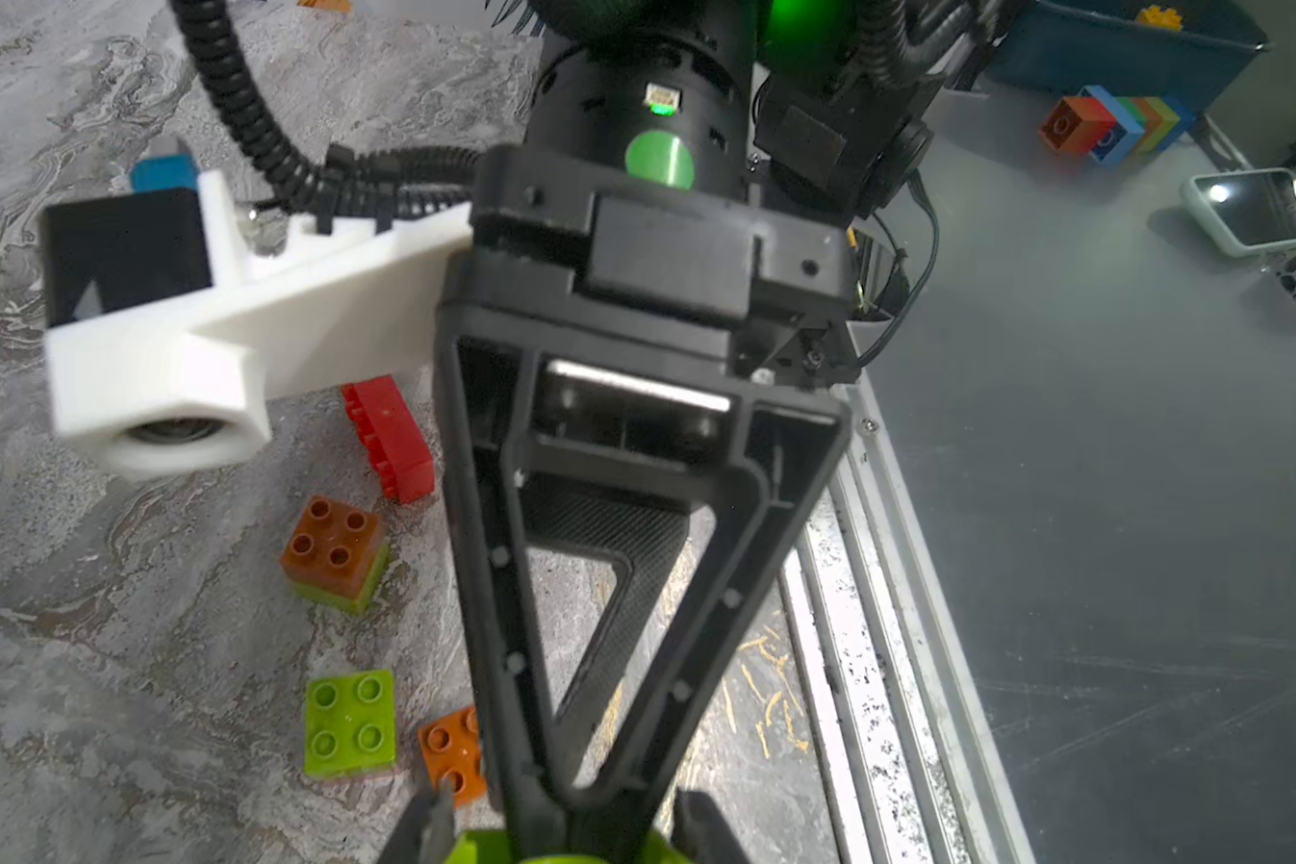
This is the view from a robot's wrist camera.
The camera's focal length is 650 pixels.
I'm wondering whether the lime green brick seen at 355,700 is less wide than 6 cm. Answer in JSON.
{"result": true}
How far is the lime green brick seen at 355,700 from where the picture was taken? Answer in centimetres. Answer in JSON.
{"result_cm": 24.1}
